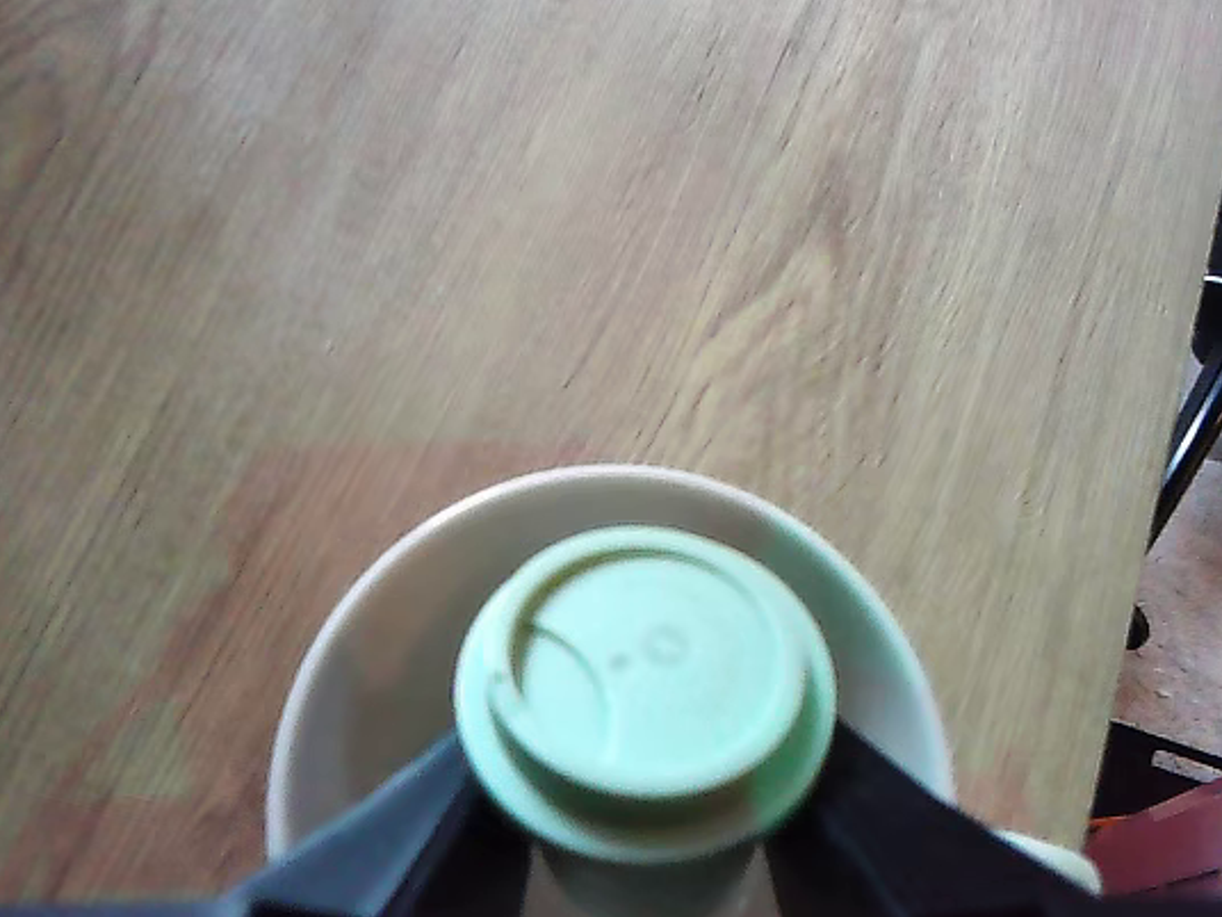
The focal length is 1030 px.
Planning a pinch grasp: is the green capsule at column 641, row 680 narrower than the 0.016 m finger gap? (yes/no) no
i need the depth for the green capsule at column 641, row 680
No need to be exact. Looks like 9 cm.
